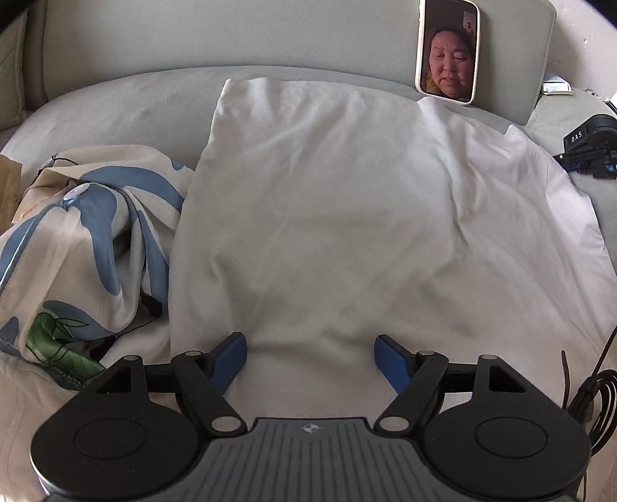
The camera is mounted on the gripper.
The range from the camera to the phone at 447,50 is 10.8 in.
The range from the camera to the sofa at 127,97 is 10.1 in.
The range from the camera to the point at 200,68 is 11.3 in.
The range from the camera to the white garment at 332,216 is 7.2 in.
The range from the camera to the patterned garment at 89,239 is 3.7 in.
